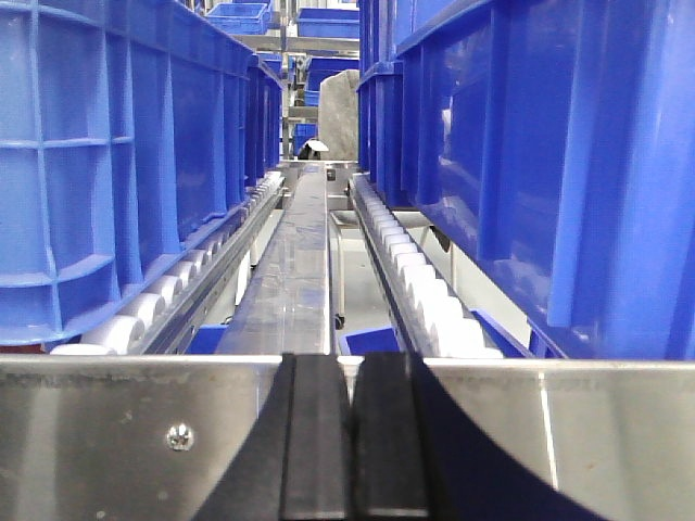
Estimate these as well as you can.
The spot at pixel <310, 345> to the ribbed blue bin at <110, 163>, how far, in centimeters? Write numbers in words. Thirteen centimetres.
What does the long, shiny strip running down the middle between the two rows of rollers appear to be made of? It appears to be made of metal, such as steel.
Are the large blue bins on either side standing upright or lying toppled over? Standing upright
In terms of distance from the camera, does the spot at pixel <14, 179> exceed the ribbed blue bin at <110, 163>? No.
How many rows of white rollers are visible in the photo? There are two rows of white rollers.
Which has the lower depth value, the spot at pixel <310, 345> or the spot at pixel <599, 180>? The spot at pixel <599, 180>.
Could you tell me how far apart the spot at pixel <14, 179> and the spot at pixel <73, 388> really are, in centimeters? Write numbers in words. Eleven centimetres.
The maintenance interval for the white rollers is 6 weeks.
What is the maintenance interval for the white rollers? The maintenance interval for the white rollers is 6 weeks.
